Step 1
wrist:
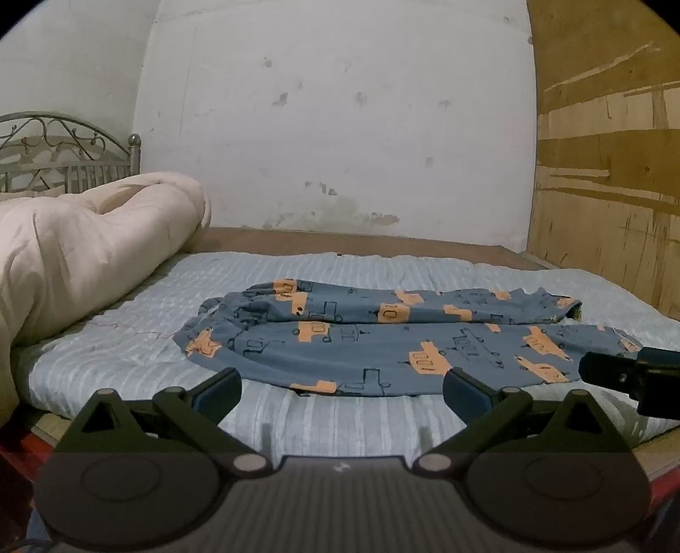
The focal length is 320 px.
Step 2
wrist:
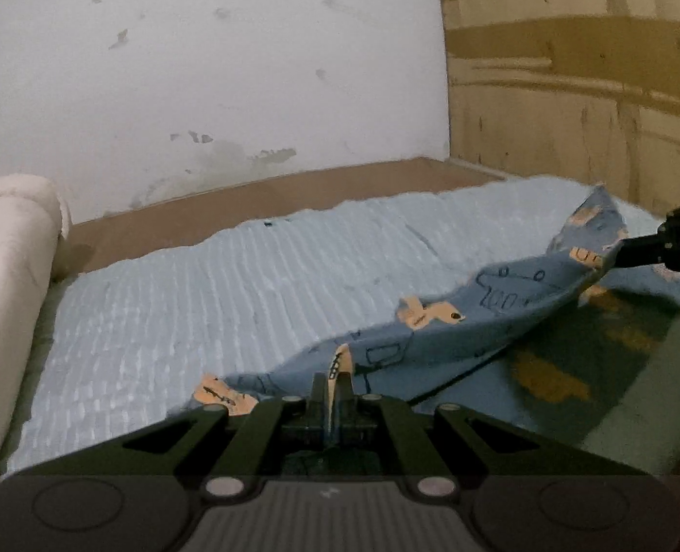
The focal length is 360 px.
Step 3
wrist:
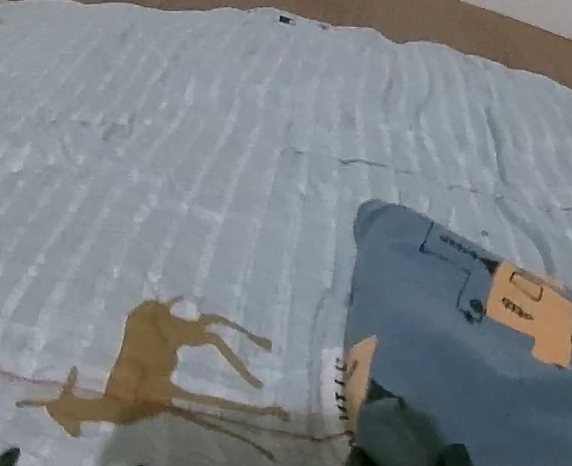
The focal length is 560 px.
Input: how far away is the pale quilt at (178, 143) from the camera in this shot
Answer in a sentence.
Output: The camera is separated from the pale quilt at (178, 143) by 0.332 meters.
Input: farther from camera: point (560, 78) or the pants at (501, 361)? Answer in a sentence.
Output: Of point (560, 78) and the pants at (501, 361), the more remote from the camera is point (560, 78).
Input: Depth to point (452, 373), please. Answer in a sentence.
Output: Point (452, 373) has a depth from the camera of 0.172 meters.
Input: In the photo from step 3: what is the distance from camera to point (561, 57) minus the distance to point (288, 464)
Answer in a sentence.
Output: The additional distance from the camera to point (561, 57), beyond point (288, 464), is 0.816 meters.
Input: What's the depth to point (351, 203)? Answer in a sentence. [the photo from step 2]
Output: Along the camera's viewing axis, point (351, 203) is 0.703 meters out.
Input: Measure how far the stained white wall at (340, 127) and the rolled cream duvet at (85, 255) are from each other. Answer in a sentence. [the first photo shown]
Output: The straight-line distance between the stained white wall at (340, 127) and the rolled cream duvet at (85, 255) is 1.331 meters.
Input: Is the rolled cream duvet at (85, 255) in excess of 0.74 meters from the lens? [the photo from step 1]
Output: No
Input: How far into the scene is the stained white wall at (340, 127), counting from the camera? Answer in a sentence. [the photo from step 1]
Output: The stained white wall at (340, 127) has a depth from the camera of 1.380 meters.
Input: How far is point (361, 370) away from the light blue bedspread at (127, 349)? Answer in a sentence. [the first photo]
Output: Point (361, 370) and the light blue bedspread at (127, 349) sit about 0.264 meters from each other.
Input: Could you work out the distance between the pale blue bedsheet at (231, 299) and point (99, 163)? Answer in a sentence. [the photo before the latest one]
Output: The vector from the pale blue bedsheet at (231, 299) to point (99, 163) has a length of 1.143 meters.
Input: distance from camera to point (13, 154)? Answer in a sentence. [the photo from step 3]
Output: Point (13, 154) has a depth from the camera of 0.302 meters.
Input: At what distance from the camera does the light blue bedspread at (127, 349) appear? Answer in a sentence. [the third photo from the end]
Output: Along the camera's viewing axis, the light blue bedspread at (127, 349) is 0.297 meters out.
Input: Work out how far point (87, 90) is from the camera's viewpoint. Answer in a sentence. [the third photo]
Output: In camera coordinates, point (87, 90) has a depth of 0.377 meters.
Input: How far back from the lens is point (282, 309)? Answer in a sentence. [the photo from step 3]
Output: The z-distance from the camera to point (282, 309) is 0.226 meters.
